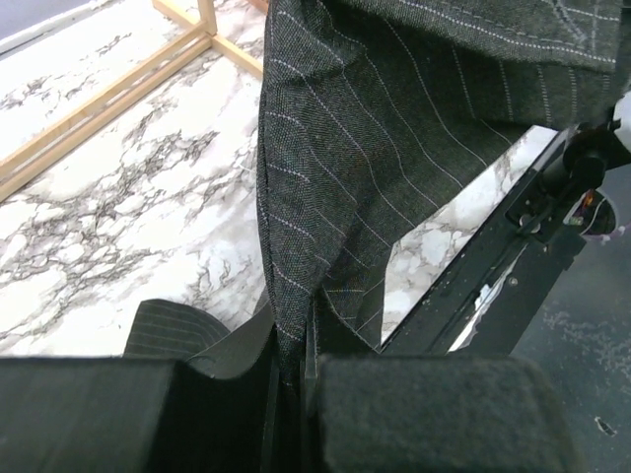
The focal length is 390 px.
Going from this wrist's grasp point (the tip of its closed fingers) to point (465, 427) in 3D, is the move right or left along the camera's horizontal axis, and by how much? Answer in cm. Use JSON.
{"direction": "right", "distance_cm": 1.9}

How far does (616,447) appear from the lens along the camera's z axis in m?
0.452

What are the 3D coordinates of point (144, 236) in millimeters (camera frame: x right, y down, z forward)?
(-228, -6, 502)

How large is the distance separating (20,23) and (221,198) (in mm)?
461

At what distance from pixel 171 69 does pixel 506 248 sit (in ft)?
1.887

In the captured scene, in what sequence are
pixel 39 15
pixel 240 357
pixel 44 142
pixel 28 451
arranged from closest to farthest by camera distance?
1. pixel 28 451
2. pixel 240 357
3. pixel 44 142
4. pixel 39 15

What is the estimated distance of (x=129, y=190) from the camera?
1.723 ft

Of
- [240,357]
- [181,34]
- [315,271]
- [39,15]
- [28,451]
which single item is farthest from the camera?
[39,15]

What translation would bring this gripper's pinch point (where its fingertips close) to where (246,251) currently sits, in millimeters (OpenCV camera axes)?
(-87, -5, 359)

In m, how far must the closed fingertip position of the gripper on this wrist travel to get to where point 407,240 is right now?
0.411

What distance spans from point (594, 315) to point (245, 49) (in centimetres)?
66.6

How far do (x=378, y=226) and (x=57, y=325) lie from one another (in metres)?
0.464

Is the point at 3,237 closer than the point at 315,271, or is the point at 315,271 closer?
the point at 315,271

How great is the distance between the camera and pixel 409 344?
0.481 m

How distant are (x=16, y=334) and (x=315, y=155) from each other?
0.503m

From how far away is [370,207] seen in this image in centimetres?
13.4

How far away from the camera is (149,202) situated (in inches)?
20.53

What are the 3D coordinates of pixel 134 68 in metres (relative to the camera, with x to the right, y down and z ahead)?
(-0.271, -0.255, 0.562)

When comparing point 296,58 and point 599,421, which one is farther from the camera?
point 599,421

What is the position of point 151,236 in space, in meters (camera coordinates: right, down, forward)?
(-0.219, -0.006, 0.503)

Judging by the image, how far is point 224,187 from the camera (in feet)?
1.775

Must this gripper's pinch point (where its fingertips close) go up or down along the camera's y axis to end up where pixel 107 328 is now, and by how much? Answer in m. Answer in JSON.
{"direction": "down", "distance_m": 0.084}

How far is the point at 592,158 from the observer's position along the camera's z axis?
0.472m

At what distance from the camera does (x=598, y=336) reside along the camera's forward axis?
0.506m

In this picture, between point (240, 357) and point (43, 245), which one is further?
point (43, 245)

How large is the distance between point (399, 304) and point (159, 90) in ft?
1.588

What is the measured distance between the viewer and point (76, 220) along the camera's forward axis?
501mm
